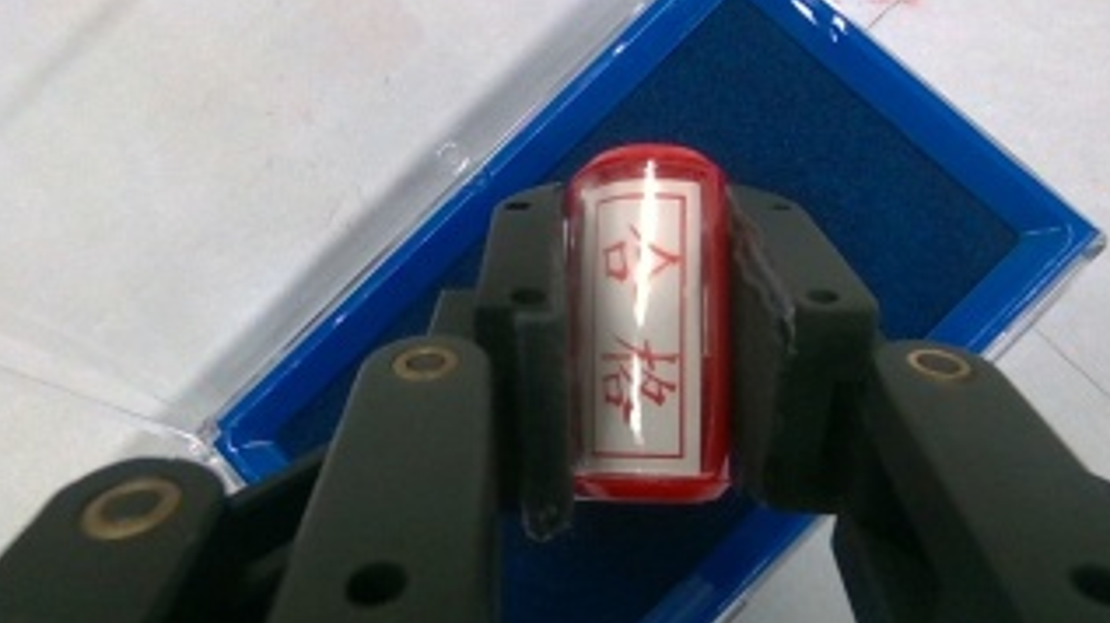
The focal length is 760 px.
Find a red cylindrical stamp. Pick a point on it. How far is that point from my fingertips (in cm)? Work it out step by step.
Where the fingertips would meet: pixel (622, 292), depth: about 10.8 cm
Red cylindrical stamp: pixel (646, 194), depth: about 10.4 cm
Forward = object depth - fingertip depth = 10.4 - 10.8 = -0.4 cm
Right of the fingertips: about 0.3 cm
Down from the fingertips: about -1.3 cm
Distance = sqrt(forward^2 + right^2 + down^2) = sqrt((-0.4)^2 + 0.3^2 + (-1.3)^2) = 1.4 cm
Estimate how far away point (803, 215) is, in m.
0.104
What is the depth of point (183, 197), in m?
0.158
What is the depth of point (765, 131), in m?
0.134
